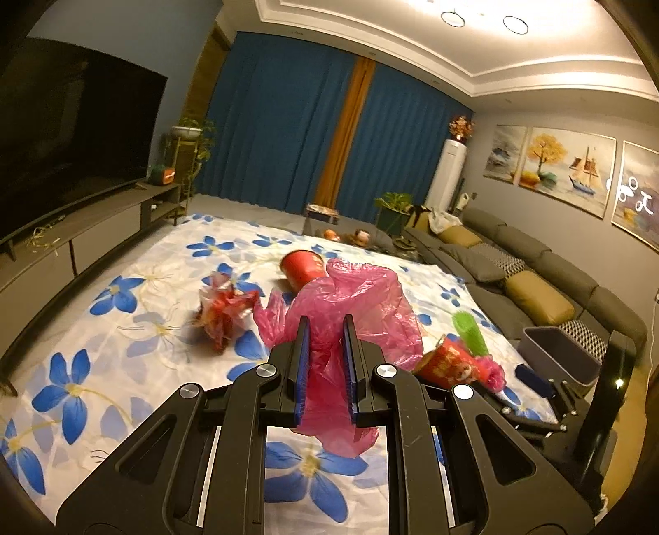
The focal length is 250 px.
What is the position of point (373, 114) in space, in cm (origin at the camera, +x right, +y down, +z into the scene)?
(60.7, -192.1, 282.9)

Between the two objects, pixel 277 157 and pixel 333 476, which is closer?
pixel 333 476

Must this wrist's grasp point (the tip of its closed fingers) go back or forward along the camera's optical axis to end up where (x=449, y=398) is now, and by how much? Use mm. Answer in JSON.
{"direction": "back", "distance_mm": 69}

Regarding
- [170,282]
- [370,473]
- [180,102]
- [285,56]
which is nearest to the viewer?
[370,473]

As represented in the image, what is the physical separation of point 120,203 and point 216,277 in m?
1.421

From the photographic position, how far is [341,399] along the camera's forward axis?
103mm

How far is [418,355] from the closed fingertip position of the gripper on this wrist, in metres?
0.059

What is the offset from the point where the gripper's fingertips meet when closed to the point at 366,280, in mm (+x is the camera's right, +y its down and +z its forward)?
(22, -25, 5)

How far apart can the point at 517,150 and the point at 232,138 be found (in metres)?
3.485

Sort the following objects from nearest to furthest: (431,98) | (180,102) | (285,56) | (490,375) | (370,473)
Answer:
(370,473) < (490,375) < (180,102) < (285,56) < (431,98)

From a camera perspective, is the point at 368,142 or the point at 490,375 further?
the point at 368,142

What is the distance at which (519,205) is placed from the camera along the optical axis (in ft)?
6.739

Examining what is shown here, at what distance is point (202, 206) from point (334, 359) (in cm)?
294.5

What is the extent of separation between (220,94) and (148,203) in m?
2.097

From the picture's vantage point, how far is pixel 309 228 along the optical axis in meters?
1.712

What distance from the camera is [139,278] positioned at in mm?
298

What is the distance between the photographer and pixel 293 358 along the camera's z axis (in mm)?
83

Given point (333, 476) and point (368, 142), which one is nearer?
point (333, 476)

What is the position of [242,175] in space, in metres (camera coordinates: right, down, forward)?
(-1.084, -1.114, 2.972)

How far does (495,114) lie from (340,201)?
2593 millimetres

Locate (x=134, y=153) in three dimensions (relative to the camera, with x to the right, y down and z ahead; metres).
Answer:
(-1.306, -0.735, 1.207)

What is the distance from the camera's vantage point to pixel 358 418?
62mm

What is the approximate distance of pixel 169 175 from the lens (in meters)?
1.636

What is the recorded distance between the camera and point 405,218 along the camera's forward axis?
142.2 centimetres

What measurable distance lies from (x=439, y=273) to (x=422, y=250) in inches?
62.93

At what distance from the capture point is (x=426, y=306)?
0.495m

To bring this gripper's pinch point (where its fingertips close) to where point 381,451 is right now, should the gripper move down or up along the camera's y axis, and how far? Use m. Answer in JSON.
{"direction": "down", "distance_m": 0.146}
